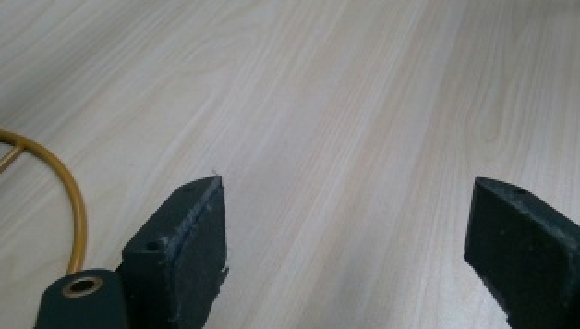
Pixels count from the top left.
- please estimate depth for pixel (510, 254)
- about 3.2 in
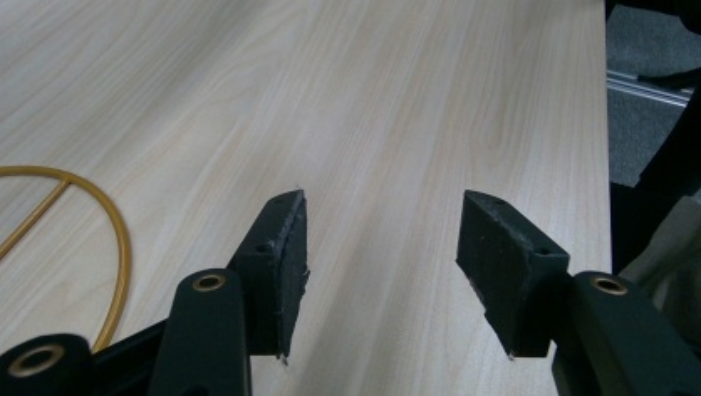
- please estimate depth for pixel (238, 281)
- about 2.7 in
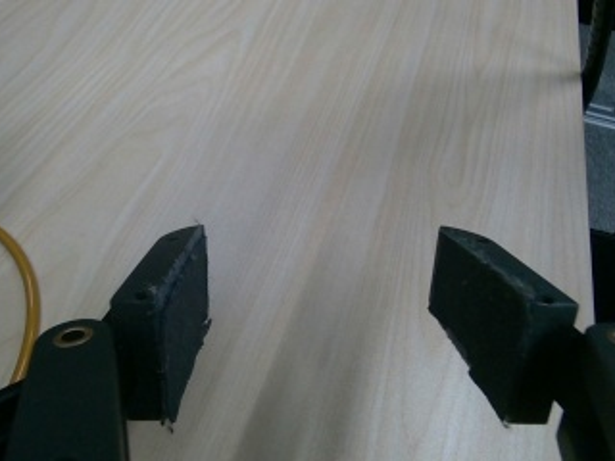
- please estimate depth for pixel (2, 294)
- about 7.1 in
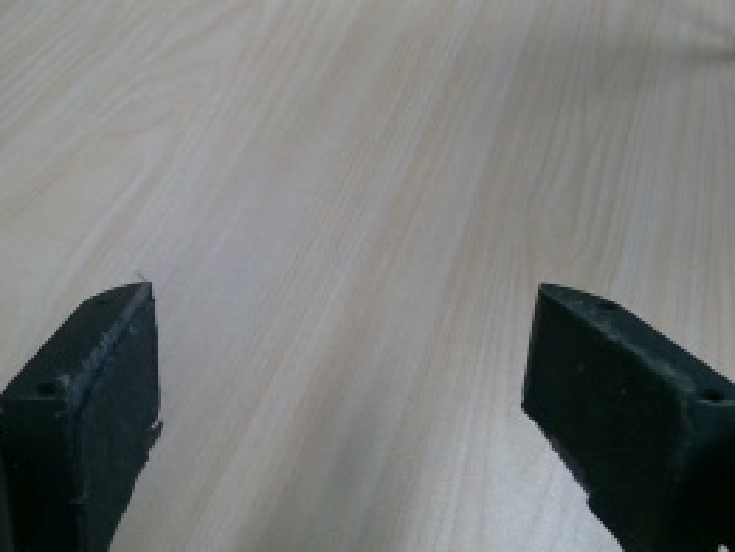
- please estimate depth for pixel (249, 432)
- about 7.0 in
